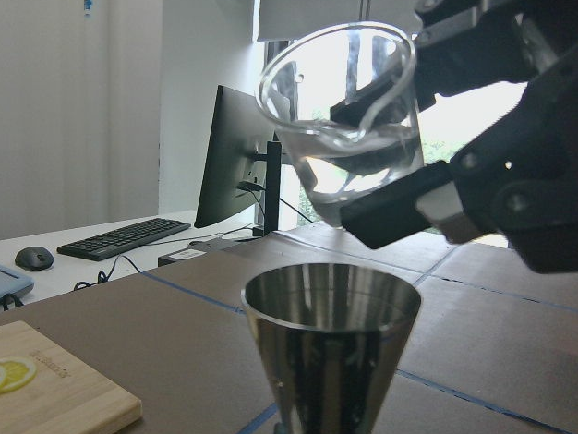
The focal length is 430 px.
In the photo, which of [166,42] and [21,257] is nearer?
[21,257]

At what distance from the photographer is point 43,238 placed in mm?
1254

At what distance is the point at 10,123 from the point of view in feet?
7.502

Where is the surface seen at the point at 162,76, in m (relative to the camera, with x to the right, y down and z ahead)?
(-0.649, -0.726, 2.217)

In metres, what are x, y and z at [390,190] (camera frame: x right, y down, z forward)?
(0.031, -0.008, 0.131)

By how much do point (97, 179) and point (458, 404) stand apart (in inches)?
93.87

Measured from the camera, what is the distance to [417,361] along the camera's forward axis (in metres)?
0.542

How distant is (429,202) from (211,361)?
17.26 inches

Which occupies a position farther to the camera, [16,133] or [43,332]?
[16,133]

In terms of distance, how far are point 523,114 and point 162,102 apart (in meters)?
2.329

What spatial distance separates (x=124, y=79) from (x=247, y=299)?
2393 mm

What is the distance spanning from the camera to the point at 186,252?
1.011 meters

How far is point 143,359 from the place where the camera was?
49.4 centimetres

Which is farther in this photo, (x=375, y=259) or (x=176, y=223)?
(x=176, y=223)

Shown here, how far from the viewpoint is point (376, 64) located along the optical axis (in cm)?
13.4

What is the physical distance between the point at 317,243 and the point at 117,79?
179.2 cm

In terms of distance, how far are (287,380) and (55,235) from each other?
4.295 feet

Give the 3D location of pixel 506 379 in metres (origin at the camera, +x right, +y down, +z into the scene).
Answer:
(0.263, 0.196, 0.516)

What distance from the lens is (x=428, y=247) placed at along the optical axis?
1.112 m

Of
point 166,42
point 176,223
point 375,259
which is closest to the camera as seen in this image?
point 375,259

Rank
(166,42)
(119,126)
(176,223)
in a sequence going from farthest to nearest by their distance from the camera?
1. (119,126)
2. (166,42)
3. (176,223)

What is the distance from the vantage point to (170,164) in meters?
2.362

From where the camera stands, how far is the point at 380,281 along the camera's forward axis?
0.731 ft
